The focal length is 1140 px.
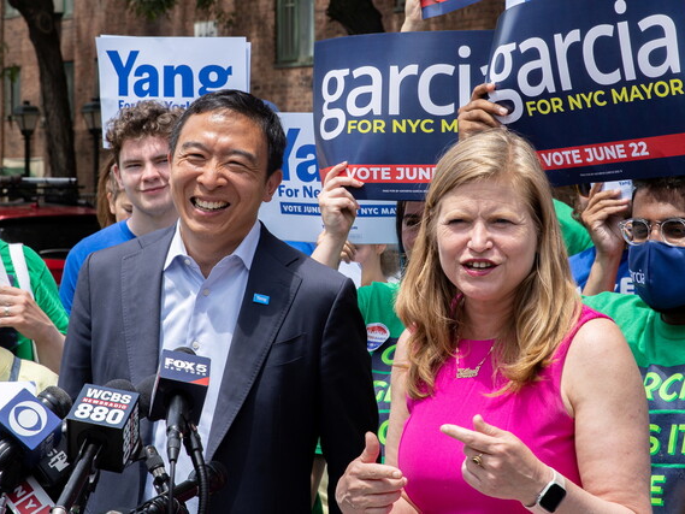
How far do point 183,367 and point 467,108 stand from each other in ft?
6.31

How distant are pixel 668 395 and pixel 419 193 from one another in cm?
133

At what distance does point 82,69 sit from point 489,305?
30.0 metres

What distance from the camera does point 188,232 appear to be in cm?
362

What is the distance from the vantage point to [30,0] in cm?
2363

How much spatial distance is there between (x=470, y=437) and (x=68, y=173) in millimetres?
22651

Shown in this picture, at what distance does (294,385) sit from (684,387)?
125cm

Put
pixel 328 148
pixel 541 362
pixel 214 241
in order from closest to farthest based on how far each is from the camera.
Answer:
pixel 541 362 < pixel 214 241 < pixel 328 148

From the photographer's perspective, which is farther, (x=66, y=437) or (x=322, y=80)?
(x=322, y=80)

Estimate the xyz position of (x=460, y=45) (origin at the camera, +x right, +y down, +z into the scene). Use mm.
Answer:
(464, -834, 4486)

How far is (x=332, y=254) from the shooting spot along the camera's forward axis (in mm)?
4344

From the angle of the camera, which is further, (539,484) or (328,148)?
(328,148)

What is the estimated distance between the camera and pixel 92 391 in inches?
94.6

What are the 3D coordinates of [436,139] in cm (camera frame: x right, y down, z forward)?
(37, -47, 454)

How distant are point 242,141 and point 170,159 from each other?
283mm

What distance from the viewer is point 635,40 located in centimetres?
393

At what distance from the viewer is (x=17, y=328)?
4446 mm

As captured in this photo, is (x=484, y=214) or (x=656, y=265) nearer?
(x=484, y=214)

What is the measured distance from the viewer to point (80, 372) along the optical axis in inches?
141

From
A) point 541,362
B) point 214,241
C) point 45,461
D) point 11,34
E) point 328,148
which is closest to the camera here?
point 45,461

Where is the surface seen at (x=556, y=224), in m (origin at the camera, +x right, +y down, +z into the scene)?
(0.57, -0.09, 3.05)

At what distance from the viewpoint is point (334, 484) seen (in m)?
3.51

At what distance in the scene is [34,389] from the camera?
4038 millimetres
